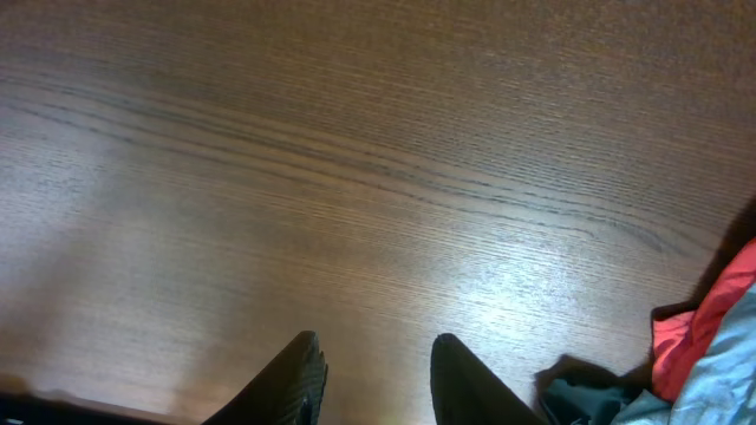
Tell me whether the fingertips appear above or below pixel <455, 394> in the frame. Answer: Above.
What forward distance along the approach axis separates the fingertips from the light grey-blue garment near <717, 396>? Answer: Approximately 4.6 inches.
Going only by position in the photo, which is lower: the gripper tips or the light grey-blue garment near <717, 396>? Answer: The light grey-blue garment near <717, 396>.
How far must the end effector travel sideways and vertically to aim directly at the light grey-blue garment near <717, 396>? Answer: 9.3 inches right / 6.0 inches down.
